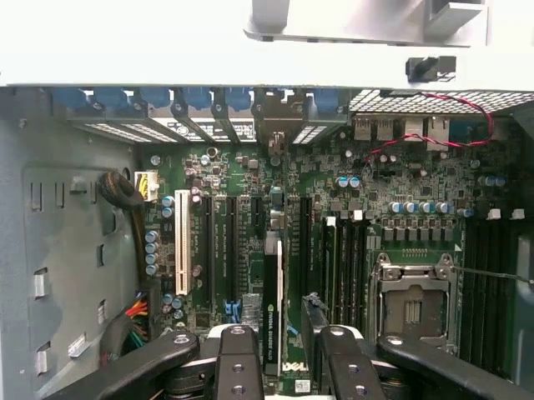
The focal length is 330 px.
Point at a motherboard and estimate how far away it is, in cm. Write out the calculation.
Pixel: (351, 218)
Opposite edges: (150, 279), (468, 238)
Span in pixels = sqrt((468 - 150)^2 + (279 - 238)^2) = 321 px
Real span: about 27.5 cm
Depth = focal length * real span / span in pixels = 330 * 27.5 / 321 = 28.3 cm
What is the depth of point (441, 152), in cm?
26.7
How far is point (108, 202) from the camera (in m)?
0.21
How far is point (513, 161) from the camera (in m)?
0.28
